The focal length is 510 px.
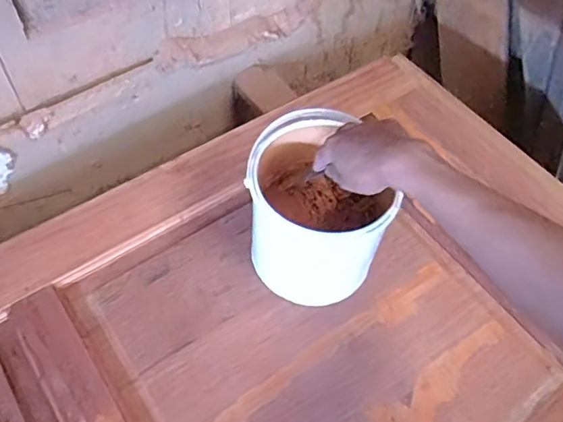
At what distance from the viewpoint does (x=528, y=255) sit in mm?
401

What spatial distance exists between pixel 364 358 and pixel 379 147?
1.074 ft

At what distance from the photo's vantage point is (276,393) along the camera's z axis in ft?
2.131

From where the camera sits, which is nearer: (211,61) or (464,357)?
(464,357)

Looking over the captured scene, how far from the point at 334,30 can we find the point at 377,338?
2.569 ft

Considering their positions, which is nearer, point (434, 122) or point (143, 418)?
point (143, 418)

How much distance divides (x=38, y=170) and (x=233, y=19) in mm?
455

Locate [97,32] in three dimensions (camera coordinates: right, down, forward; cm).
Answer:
(-29.7, -28.9, 81.8)

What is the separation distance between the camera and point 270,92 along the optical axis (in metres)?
1.095

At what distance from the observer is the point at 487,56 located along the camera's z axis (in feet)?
4.160

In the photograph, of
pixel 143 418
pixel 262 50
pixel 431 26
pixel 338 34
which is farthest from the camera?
pixel 431 26

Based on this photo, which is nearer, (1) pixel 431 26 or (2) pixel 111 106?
(2) pixel 111 106

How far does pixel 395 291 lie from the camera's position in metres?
0.728

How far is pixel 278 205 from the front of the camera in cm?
69.2

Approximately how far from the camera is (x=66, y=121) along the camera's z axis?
2.812ft

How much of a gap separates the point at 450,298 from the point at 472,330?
0.174 feet

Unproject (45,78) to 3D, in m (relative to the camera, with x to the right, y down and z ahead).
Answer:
(-0.381, -0.214, 0.820)

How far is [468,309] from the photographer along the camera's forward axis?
28.75 inches

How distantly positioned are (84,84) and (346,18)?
0.639 m

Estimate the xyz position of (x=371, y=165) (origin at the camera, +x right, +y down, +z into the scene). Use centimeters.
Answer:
(8.3, -4.2, 47.0)

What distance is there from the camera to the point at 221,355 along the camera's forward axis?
2.199 feet

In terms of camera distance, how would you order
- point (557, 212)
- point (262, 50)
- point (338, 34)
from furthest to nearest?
point (338, 34), point (262, 50), point (557, 212)

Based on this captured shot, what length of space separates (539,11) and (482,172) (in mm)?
508
